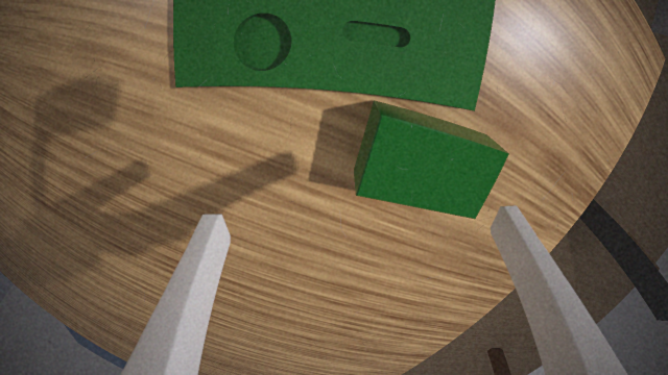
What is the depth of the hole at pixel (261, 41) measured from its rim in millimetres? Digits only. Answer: 8
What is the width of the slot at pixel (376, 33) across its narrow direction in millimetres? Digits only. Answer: 11
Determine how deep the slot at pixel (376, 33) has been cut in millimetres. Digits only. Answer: 5
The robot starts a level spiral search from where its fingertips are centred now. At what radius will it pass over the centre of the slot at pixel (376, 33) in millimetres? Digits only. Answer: 57
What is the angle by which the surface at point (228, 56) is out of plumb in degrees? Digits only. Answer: 90
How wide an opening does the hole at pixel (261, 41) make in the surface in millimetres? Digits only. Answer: 32
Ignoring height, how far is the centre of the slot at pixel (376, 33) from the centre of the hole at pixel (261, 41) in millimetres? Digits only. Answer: 59
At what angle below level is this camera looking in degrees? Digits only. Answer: 59
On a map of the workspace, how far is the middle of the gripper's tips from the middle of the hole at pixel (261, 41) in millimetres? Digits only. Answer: 72
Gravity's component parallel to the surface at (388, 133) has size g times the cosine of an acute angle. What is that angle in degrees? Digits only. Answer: 90
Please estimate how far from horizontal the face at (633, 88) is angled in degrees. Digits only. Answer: 0
